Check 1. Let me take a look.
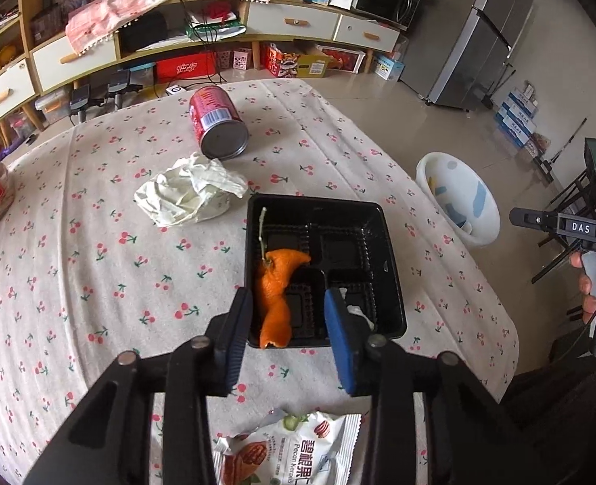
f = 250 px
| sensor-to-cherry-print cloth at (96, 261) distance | 15.9 centimetres. |
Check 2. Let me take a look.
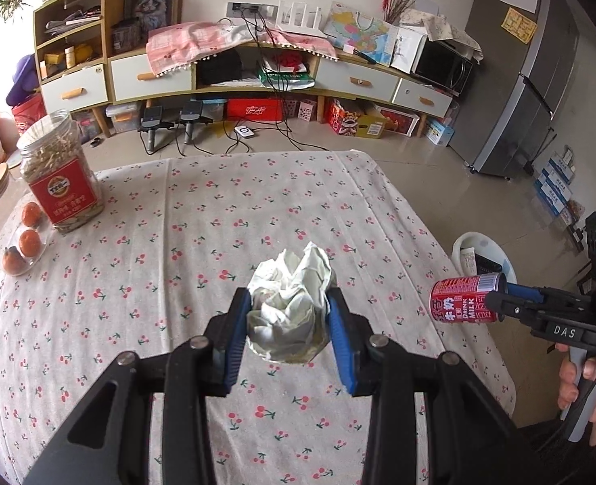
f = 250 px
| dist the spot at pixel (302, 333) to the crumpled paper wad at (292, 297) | 1.7 centimetres. |
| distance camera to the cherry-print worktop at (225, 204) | 32.2 centimetres. |
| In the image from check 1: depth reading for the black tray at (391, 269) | 18.3 centimetres. |
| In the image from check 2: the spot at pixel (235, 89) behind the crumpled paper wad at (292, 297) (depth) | 80.3 centimetres. |
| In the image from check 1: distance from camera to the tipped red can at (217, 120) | 20.0 centimetres. |
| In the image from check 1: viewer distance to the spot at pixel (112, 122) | 23.4 centimetres. |
